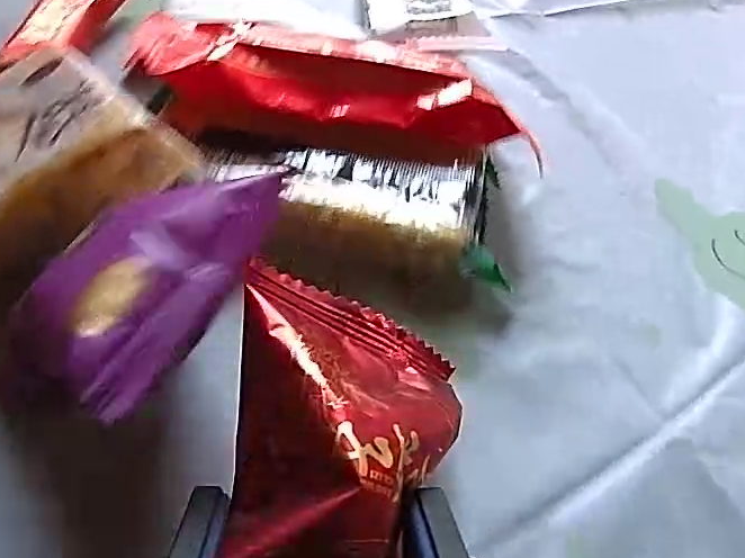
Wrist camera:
Which sits in front relative to the camera, the purple packet at <140, 302> or the bright red packet at <334, 90>?
the purple packet
What's the spatial distance between the dark red snack packet at <346, 402> and the bright red packet at <334, 90>?
96 mm
Give the true size of the purple packet at <140, 302> along its longest axis.
49 mm
